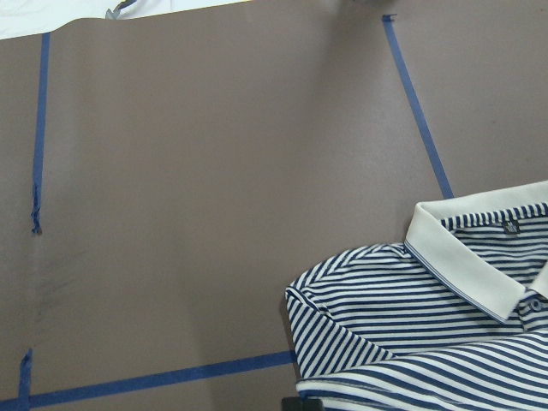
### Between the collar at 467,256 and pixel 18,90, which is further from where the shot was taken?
pixel 18,90

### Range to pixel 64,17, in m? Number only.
0.624

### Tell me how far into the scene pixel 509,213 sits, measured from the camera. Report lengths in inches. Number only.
14.8

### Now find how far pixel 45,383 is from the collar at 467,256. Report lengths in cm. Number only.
38.1

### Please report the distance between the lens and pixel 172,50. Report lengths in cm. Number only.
45.7

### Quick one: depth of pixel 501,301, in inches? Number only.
13.4

